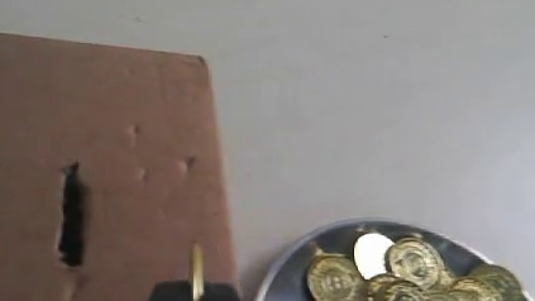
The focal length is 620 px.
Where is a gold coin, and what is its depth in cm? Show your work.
Location: (337, 285)
Opposite edges: (307, 283), (363, 283)
Span in the image = 363 − 307 = 56 px
Physical span ≈ 3.5 cm
Distance = focal length × physical span ÷ span in the image = 620 × 3.5 ÷ 56 = 38.8 cm
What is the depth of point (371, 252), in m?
0.387
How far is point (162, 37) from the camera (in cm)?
46.3
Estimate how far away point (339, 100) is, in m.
0.466
